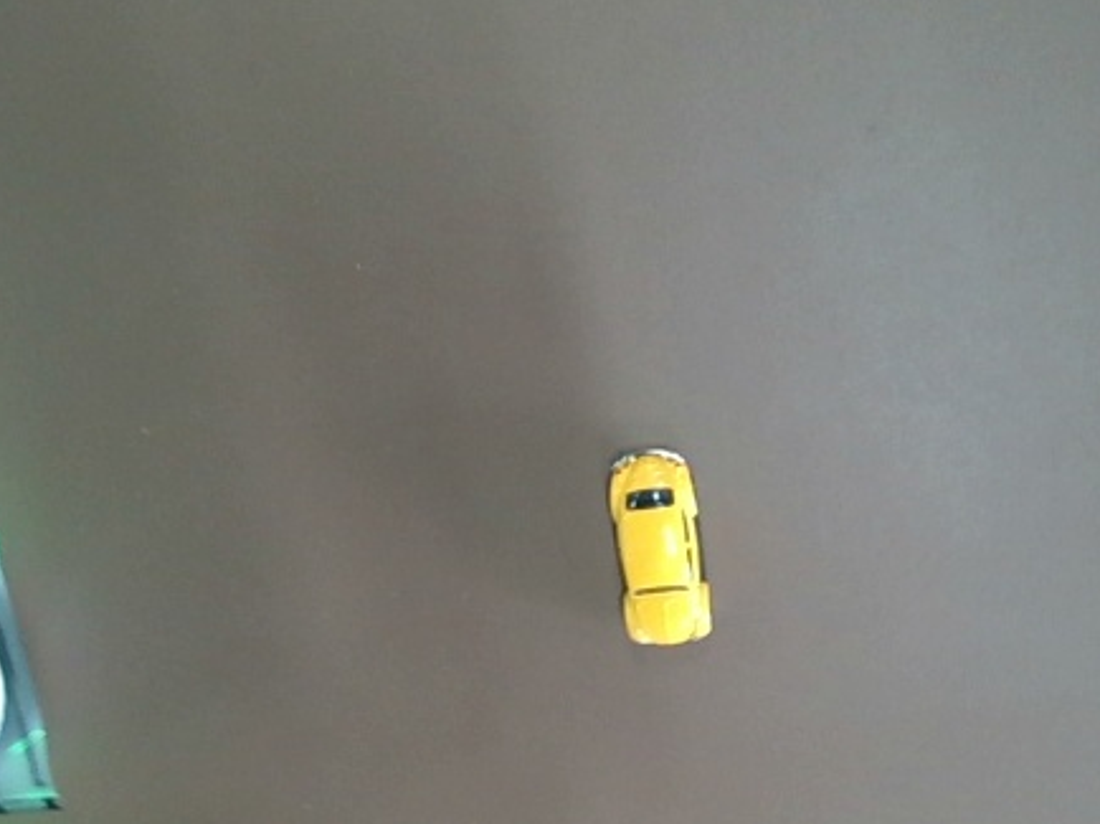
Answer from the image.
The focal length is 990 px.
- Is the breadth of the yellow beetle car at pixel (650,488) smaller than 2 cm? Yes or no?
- No.
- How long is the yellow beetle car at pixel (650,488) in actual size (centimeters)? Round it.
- ~11 cm.
